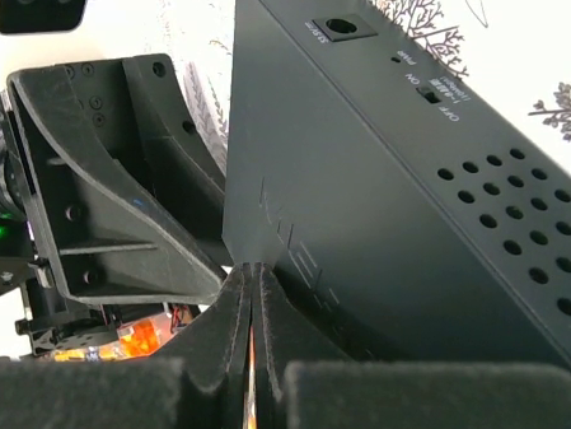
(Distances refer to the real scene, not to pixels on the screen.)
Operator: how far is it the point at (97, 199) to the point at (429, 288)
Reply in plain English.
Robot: Approximately 16.1 cm.
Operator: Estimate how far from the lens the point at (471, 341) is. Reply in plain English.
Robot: Its depth is about 7.5 cm.
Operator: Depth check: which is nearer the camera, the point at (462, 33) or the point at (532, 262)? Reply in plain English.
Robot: The point at (532, 262) is in front.
